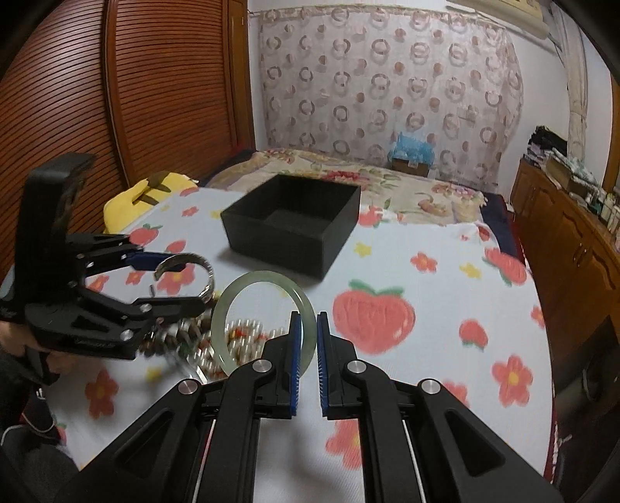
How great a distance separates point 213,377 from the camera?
17.0 centimetres

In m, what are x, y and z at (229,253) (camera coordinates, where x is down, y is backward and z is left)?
(-0.010, -0.292, 0.101)

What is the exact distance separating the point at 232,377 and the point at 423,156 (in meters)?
2.024

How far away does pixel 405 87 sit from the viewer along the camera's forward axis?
1.423 meters

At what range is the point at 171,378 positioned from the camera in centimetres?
16.6

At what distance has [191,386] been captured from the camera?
0.064m

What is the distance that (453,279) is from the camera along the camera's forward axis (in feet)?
0.792

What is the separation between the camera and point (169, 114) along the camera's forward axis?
30.78 inches

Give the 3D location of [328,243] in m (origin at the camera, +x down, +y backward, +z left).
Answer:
(-0.017, -0.233, -0.019)

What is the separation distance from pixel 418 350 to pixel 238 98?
149.4cm

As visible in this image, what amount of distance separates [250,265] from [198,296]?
0.106 m

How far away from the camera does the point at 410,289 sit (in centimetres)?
23.5

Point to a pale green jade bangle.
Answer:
(233, 294)

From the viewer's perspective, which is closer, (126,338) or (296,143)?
(126,338)

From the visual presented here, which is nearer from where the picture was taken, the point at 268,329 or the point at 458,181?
the point at 268,329

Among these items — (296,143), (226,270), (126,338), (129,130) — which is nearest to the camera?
(126,338)

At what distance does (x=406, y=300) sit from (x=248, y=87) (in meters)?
2.369

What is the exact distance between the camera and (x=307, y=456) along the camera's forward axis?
4.88 inches

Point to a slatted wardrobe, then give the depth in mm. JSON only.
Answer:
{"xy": [155, 97], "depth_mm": 669}
